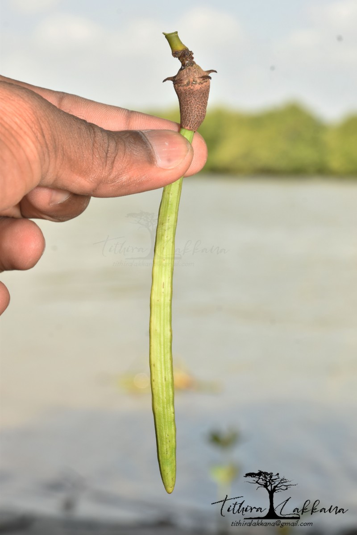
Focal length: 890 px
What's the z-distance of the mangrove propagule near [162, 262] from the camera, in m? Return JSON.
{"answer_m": 0.328}
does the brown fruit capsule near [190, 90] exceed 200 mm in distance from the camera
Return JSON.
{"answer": true}
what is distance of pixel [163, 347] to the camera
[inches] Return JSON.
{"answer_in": 12.9}
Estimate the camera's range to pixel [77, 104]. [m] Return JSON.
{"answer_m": 0.481}
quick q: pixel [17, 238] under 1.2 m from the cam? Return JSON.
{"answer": true}
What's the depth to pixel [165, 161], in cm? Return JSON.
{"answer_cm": 35.7}
